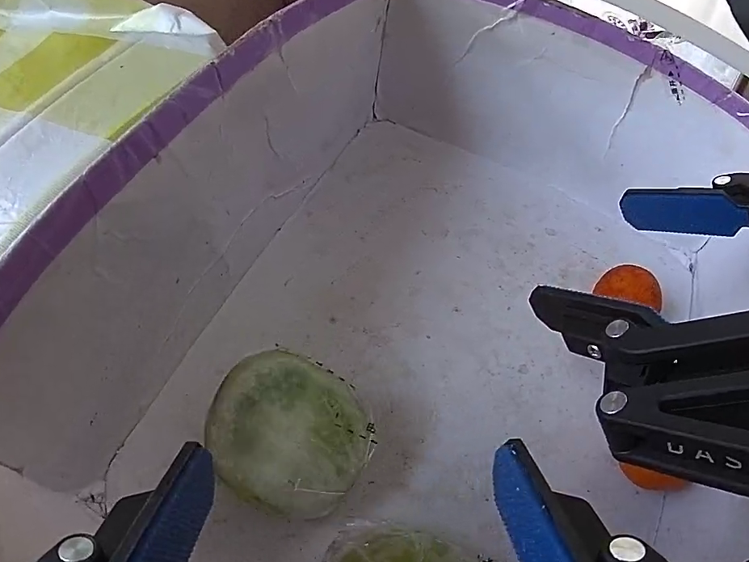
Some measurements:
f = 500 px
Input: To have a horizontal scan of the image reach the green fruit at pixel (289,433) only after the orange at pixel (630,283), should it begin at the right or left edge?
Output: right
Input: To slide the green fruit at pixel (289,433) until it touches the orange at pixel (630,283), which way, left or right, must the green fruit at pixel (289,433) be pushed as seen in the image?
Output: right
